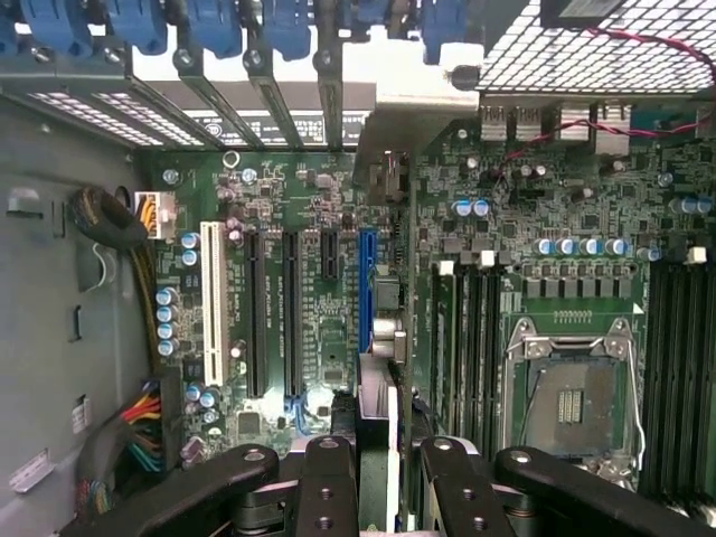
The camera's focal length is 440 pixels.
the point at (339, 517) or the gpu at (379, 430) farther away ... the gpu at (379, 430)
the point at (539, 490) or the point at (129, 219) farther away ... the point at (129, 219)
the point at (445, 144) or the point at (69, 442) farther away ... the point at (445, 144)
